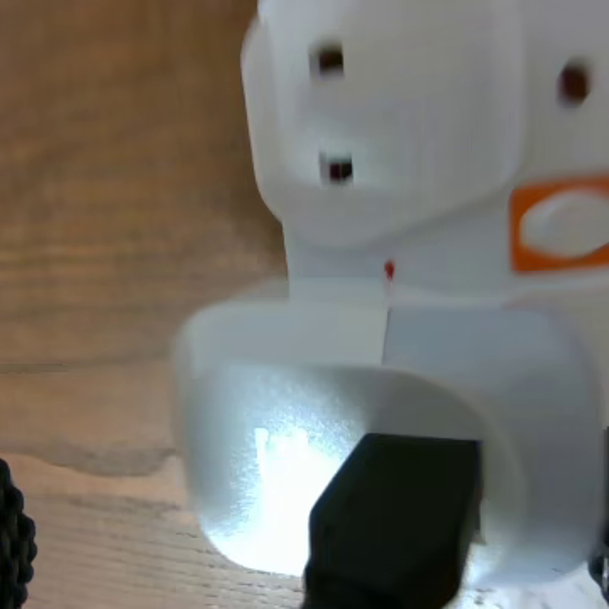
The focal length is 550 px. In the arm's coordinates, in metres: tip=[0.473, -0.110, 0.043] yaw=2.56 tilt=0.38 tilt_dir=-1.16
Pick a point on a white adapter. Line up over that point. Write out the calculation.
White adapter: pixel (450, 112)
Going straight down, the gripper lands at: (277, 503)
Offset right in the picture: about 0.024 m
Offset up in the picture: about 0.066 m
Picture right, in the arm's axes = (cos(yaw), sin(yaw)) = (cos(2.56), sin(2.56)) = (-0.836, 0.549)
Picture up, in the arm's axes = (-sin(yaw), cos(yaw)) = (-0.549, -0.836)
Move = offset right * picture right + offset up * picture up = 0.024 * (-0.836, 0.549) + 0.066 * (-0.549, -0.836) = (-0.056, -0.042) m
Target = tip + move = (0.473, -0.110) + (-0.056, -0.042) = (0.417, -0.152) m
Distance to move = sqrt((-0.056)^2 + (-0.042)^2) = 0.070 m
Already lined up (within 0.02 m)? 0.070 >= 0.02, so no
